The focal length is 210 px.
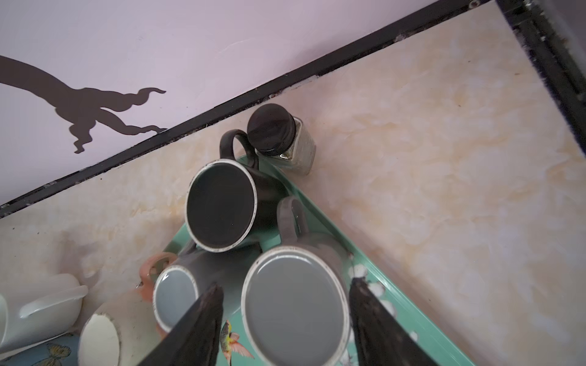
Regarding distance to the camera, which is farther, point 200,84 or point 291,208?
point 200,84

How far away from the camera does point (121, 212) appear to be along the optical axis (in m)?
0.372

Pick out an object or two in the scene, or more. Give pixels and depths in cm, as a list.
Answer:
- small grey mug [173, 294]: 18.5 cm
- large grey mug [294, 312]: 13.7 cm
- black mug [222, 206]: 19.0 cm
- spice jar [277, 139]: 17.3 cm

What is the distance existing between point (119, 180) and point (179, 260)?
0.295m

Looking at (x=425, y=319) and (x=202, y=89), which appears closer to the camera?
(x=425, y=319)

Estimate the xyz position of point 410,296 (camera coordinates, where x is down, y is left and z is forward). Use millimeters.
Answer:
(118, -129, 209)

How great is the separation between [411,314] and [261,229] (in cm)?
16.9

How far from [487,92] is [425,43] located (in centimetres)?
8.5

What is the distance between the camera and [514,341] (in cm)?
18.1

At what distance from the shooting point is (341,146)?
25.9cm

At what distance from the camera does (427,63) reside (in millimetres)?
241

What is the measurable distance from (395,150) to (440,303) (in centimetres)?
15.0

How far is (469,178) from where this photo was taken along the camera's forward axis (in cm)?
21.1

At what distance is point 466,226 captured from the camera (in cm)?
20.5

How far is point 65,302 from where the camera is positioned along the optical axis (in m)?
0.341

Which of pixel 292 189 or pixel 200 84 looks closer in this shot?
pixel 292 189

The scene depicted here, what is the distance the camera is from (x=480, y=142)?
0.213 meters

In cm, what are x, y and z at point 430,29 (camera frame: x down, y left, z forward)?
(-16.2, -17.7, 24.7)
